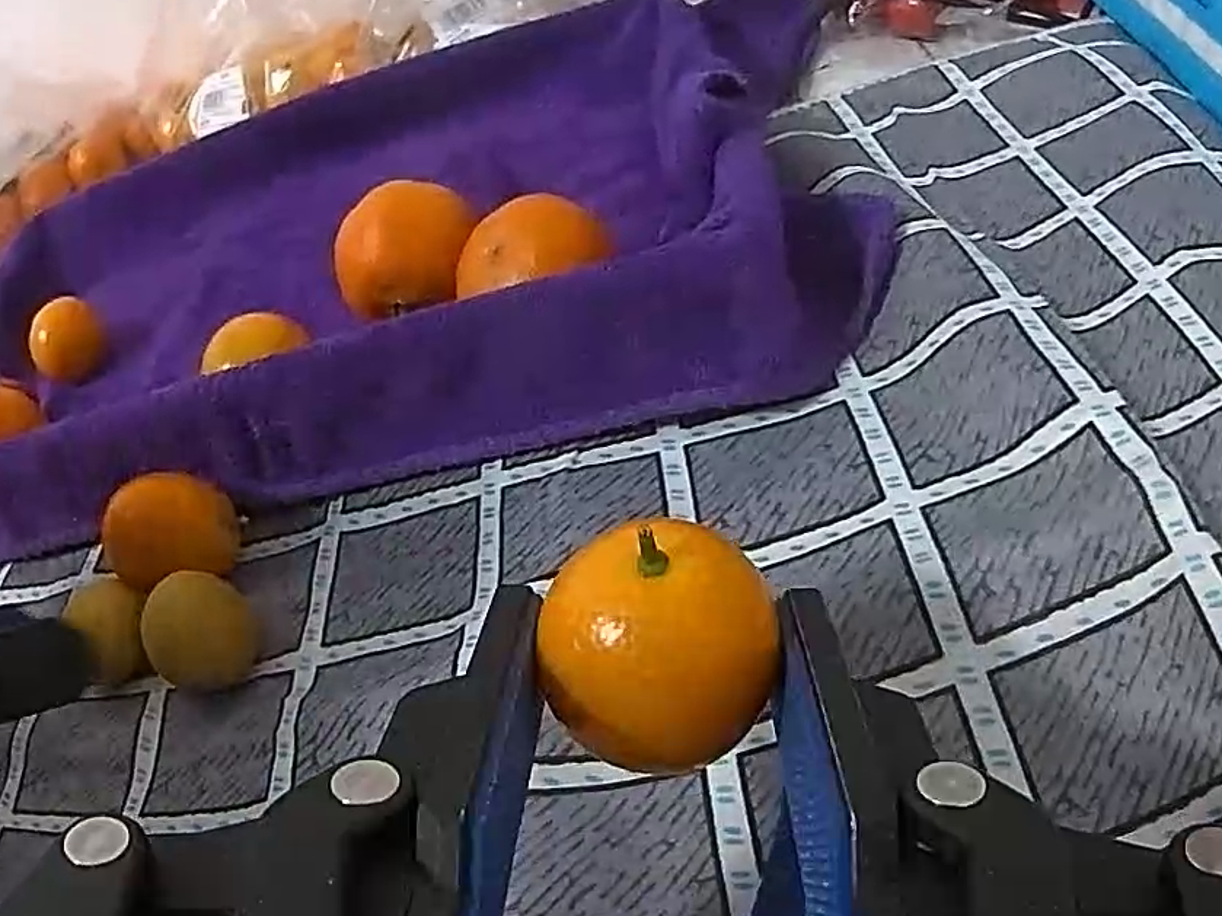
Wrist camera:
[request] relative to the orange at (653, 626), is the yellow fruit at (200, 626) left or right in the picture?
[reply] left
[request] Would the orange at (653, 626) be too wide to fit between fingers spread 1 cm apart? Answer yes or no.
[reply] Yes
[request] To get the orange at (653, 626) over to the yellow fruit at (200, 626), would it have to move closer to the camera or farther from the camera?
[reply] farther
